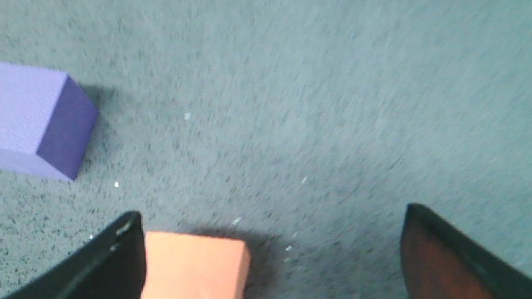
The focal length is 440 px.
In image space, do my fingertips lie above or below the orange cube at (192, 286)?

above

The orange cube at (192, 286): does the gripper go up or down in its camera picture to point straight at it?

down

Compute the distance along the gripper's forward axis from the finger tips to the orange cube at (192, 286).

approx. 10.1 centimeters

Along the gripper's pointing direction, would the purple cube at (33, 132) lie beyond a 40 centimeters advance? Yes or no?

no

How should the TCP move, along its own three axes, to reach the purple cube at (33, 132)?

left 15.7 centimeters, down 3.7 centimeters, forward 16.6 centimeters

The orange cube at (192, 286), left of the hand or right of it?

left

